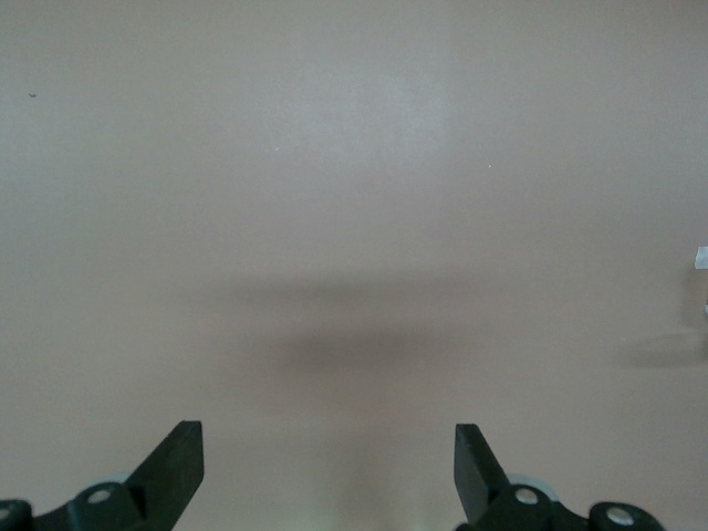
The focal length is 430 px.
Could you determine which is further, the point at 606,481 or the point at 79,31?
the point at 606,481

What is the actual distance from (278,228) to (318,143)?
0.12 m

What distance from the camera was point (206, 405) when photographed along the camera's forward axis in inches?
24.64

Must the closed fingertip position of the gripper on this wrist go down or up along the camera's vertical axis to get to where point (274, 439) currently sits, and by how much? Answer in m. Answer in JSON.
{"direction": "down", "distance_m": 0.190}

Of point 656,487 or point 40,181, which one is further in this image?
point 656,487

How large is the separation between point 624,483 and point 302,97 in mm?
728

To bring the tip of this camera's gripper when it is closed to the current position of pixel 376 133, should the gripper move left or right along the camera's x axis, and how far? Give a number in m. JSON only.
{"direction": "right", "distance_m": 0.035}

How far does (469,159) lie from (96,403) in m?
0.63

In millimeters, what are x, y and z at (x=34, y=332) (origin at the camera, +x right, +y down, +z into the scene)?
(-461, 89, 606)

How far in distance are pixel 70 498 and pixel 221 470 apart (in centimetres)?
24.2

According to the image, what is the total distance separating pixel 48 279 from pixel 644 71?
2.736 ft

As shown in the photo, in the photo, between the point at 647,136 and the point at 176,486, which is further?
the point at 647,136

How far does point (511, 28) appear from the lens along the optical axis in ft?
1.72

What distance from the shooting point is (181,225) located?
1.886ft

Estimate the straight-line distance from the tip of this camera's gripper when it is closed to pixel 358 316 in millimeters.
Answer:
433

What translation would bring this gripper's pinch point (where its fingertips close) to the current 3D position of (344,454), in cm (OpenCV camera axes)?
(-0.9, 21.2, 47.4)

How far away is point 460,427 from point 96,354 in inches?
24.38

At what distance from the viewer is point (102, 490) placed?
10.4cm

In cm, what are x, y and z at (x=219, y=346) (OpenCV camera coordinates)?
(-19.6, 10.9, 60.8)

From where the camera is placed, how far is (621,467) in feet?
2.10

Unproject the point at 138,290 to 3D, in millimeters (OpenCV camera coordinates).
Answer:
(-304, 28, 593)

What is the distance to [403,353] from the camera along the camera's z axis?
607 mm

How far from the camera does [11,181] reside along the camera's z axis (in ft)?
1.86

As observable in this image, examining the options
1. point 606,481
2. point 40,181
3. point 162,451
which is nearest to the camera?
point 162,451

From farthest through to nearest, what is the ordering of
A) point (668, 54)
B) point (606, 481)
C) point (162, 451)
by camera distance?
point (606, 481), point (668, 54), point (162, 451)

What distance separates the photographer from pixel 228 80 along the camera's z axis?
1.769 ft

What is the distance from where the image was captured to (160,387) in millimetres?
621
